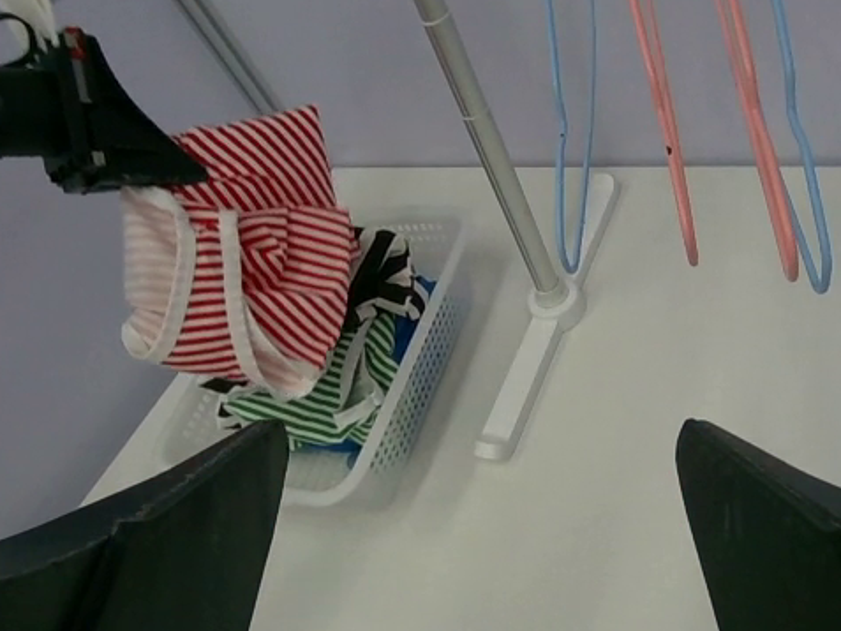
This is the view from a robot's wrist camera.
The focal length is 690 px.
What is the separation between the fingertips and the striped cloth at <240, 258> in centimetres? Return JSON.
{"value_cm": 41.9}

